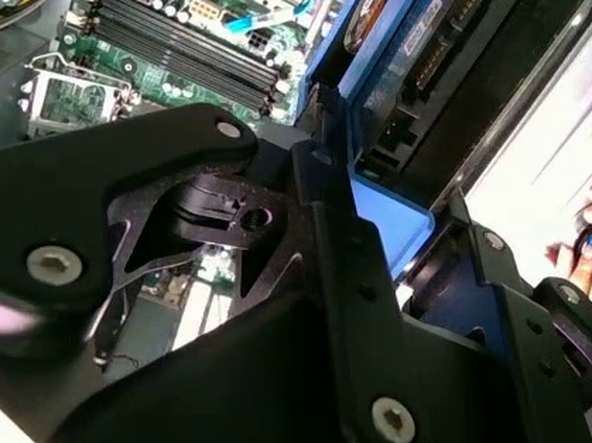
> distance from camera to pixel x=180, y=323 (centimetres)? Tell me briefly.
The distance from the camera to pixel x=180, y=323 is 47.5 centimetres.
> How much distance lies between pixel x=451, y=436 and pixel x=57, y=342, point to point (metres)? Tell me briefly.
Between pixel x=451, y=436 and pixel x=57, y=342, the distance is 0.051 metres.
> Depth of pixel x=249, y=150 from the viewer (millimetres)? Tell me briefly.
Pixel x=249, y=150 is at a depth of 110 millimetres.
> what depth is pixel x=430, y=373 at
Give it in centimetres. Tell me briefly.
Pixel x=430, y=373 appears at a camera distance of 8.3 centimetres.
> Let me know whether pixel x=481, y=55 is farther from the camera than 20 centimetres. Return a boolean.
False
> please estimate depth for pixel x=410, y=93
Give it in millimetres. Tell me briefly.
Pixel x=410, y=93 sits 127 millimetres from the camera.
